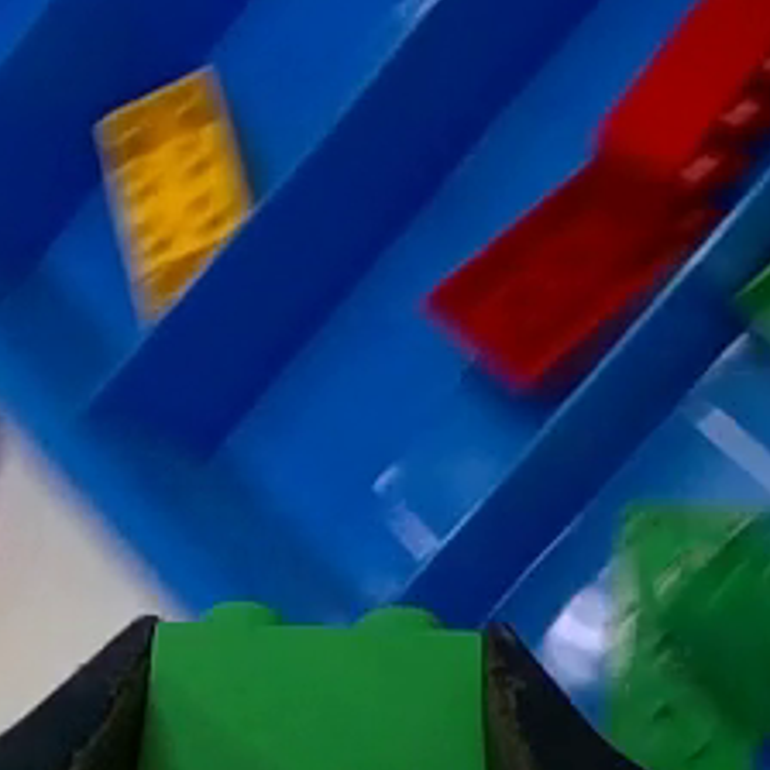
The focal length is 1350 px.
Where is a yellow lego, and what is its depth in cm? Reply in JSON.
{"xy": [166, 149], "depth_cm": 34.9}
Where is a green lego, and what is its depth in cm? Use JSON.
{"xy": [314, 757], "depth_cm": 12.3}
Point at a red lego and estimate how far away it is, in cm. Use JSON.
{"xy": [689, 122], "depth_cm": 27.4}
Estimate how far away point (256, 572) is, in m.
0.28
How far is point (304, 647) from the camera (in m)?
0.13
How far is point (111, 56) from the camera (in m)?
0.35
